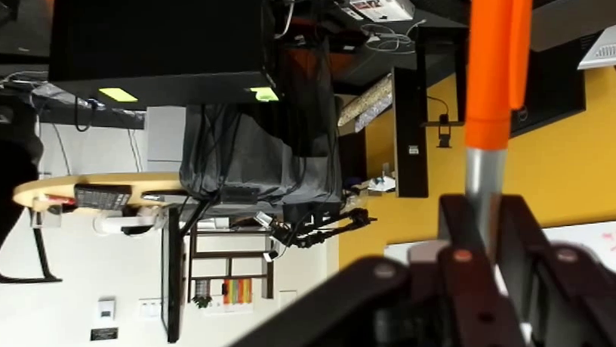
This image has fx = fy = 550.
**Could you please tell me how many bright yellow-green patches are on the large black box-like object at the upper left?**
There are two bright yellow-green patches on it.

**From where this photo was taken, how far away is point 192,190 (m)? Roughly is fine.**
Roughly 1.6 metres

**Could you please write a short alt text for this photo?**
A sideways view of a cluttered room with white and yellow walls, a desk and electronics, seen past a dark gripper in the foreground.

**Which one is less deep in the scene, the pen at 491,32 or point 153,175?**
The pen at 491,32

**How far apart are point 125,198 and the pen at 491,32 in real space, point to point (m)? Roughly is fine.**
Roughly 1.7 metres

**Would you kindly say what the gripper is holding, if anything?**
The gripper is holding an orange pen-like object with a silver-grey section.

